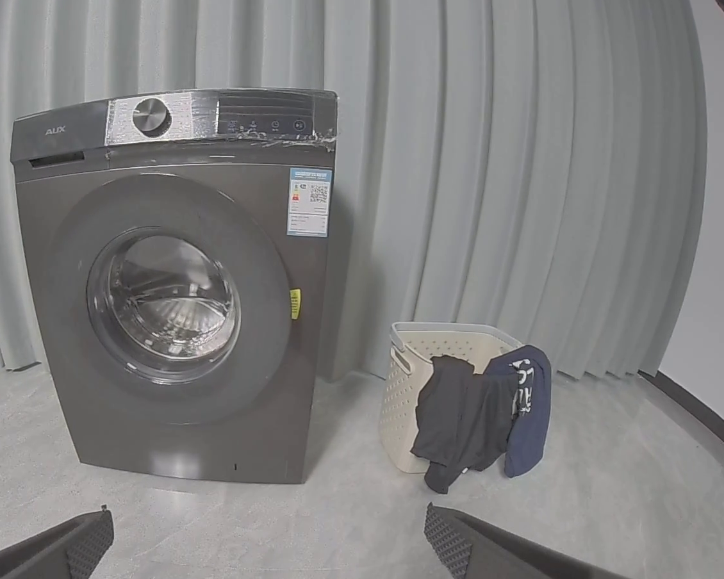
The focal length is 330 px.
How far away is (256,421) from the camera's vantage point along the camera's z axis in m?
0.63

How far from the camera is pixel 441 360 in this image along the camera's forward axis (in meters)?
0.73

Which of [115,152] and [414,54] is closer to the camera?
[115,152]

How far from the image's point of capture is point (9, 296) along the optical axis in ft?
2.66

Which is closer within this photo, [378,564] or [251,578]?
[251,578]

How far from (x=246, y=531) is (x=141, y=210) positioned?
26.81 inches

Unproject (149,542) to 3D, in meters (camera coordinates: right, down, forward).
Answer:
(-0.407, 0.519, 0.460)

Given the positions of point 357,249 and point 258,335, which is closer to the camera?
point 258,335

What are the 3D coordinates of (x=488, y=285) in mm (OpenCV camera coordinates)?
(490, -24, 1318)

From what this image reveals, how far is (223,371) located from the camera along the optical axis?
556 millimetres

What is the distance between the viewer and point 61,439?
63.0 cm

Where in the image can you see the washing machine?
[180,284]

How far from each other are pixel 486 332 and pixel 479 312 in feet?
0.98

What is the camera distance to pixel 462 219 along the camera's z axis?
1.20m

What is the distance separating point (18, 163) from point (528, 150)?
1.47 meters

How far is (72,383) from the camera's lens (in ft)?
1.68

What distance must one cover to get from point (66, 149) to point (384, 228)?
97.1 cm

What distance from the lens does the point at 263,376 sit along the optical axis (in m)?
0.56
